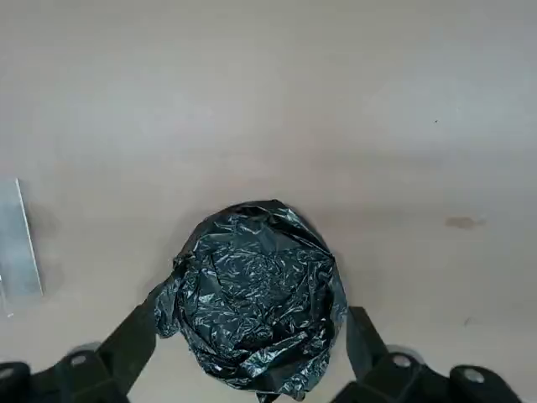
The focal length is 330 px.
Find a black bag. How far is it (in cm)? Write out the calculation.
Location: (252, 294)
Edges: (184, 246), (331, 346)
Apparent span = sqrt((331 - 184)^2 + (346 - 246)^2) = 178 px
Real span: about 32.0 cm
Depth = focal length * real span / apparent span = 330 * 32.0 / 178 = 59.3 cm
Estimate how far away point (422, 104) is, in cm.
55.0
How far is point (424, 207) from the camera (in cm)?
58.8
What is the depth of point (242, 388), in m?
0.607
